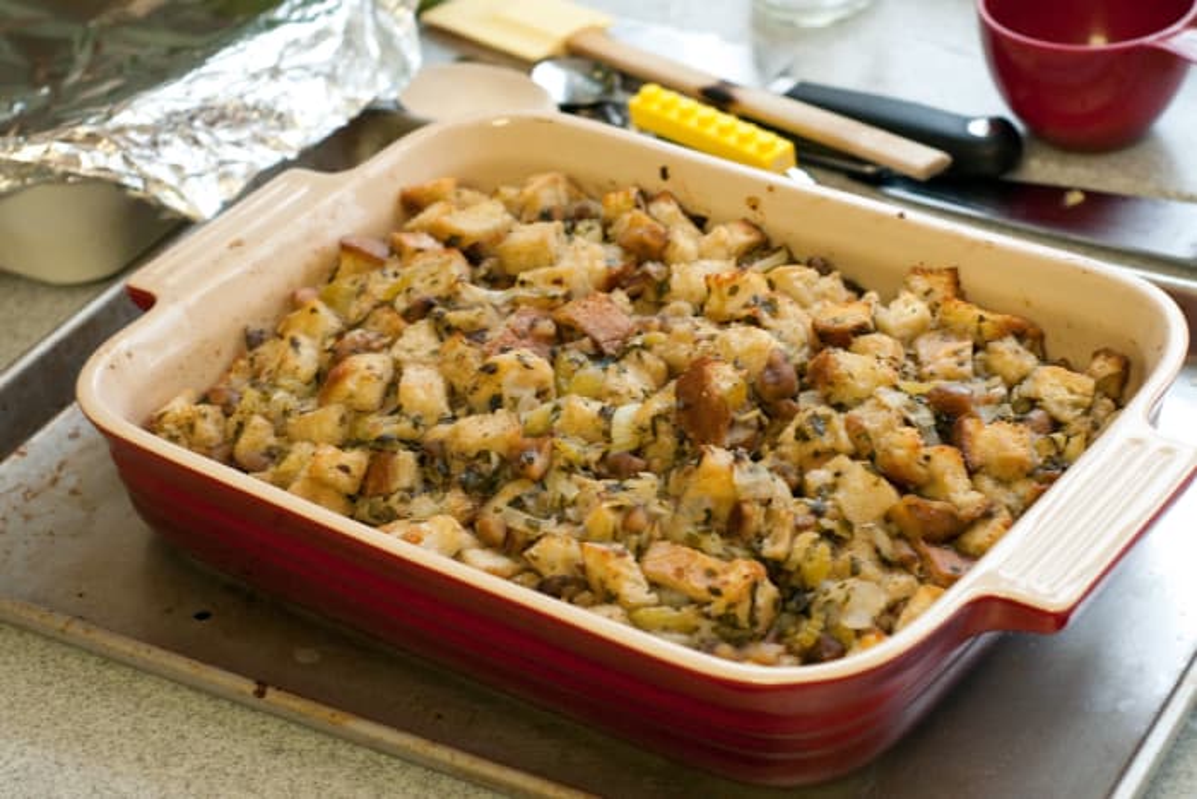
the yellow plastic corn holder at (x=708, y=129) width estimate:
0.7 in
the wooden spatula handle at (x=765, y=106) depth:
42.3 in
viewer distance to the black-handled utensil at (x=927, y=127):
41.5 in
